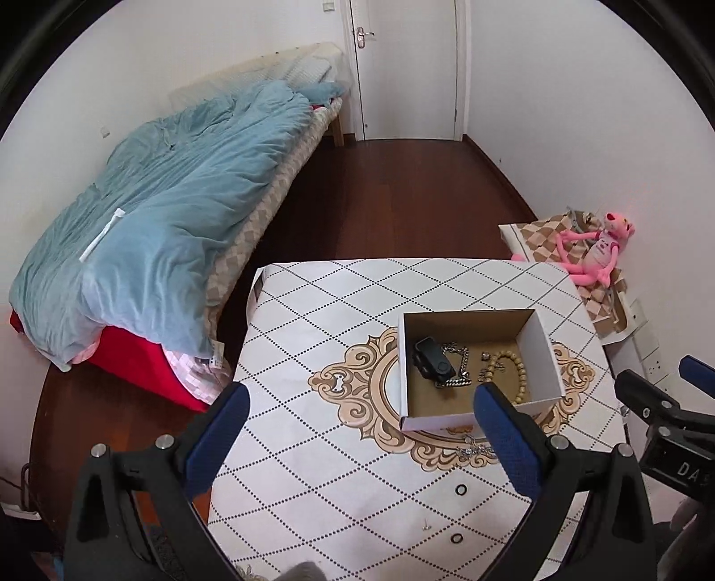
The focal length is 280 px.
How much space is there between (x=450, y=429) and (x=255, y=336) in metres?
0.300

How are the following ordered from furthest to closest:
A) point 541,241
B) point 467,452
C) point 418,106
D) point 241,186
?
point 418,106, point 541,241, point 241,186, point 467,452

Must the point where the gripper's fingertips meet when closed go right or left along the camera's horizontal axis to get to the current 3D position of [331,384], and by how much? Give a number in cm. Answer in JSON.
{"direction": "left", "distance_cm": 3.6}

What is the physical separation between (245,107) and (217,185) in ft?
3.934

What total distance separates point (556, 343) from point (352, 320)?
317 mm

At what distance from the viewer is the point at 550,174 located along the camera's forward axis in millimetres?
928

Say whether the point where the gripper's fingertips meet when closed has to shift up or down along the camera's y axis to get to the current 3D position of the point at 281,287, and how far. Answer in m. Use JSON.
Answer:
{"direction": "up", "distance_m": 0.063}

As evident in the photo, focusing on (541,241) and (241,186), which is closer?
(241,186)

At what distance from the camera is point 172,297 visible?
0.344m

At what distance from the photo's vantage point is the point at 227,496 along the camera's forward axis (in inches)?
9.62

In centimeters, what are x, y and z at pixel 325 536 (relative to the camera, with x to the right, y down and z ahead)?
(-3.8, 25.5, 21.7)

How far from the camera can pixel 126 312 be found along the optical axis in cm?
31.3

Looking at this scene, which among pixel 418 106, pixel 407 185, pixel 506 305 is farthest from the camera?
pixel 418 106

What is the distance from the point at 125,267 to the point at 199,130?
146.3 centimetres

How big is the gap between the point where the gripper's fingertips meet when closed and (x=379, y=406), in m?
0.206

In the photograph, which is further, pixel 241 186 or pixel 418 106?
pixel 418 106

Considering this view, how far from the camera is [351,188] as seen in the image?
4.995 ft

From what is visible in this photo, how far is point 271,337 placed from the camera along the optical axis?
0.389 metres

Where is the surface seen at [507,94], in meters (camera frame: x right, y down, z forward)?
(0.868, -1.236, 1.081)

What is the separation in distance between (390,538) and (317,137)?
1.375 meters

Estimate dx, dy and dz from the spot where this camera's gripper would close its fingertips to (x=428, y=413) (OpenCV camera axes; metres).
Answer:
(0.082, 0.096, 0.171)

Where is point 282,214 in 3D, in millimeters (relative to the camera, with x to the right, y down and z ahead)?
(-425, -491, 1408)

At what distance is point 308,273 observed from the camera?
0.464 meters

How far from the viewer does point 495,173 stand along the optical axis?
1.515 metres

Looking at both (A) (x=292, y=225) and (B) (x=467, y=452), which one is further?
(A) (x=292, y=225)

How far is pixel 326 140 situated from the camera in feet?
6.818

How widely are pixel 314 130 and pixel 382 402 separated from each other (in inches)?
48.21
